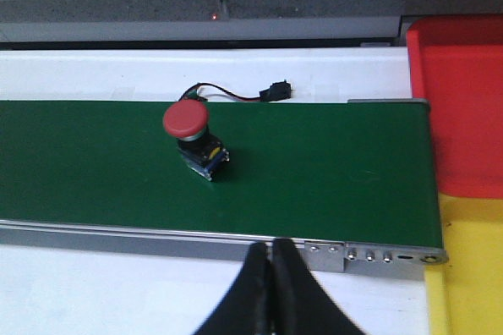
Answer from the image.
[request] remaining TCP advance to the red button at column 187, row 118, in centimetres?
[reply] The gripper's remaining advance to be level with the red button at column 187, row 118 is 23.0 centimetres.
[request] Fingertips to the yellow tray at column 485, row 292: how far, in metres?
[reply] The straight-line distance between the gripper tips and the yellow tray at column 485, row 292 is 0.321 metres.
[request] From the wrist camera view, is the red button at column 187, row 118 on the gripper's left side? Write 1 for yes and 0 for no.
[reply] 1
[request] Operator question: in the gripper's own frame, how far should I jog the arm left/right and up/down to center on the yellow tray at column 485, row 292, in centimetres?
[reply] To line the gripper up with the yellow tray at column 485, row 292 in its own frame, it should move 18.5 centimetres to the right and 16.5 centimetres down.
